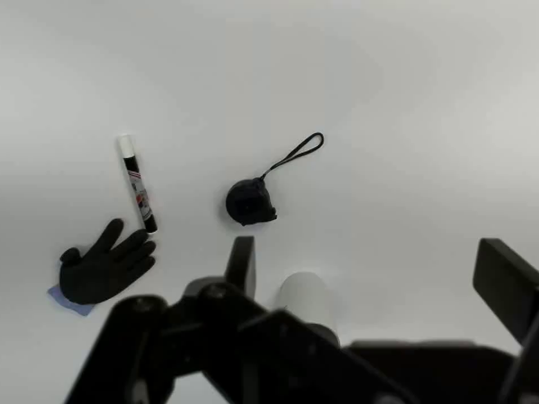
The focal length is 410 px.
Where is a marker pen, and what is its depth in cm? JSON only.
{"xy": [139, 184], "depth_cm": 56.9}
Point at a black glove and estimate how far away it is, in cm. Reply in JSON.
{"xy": [97, 271], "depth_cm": 61.6}
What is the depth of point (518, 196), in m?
0.611
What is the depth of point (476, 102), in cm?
55.0
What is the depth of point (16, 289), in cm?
64.9
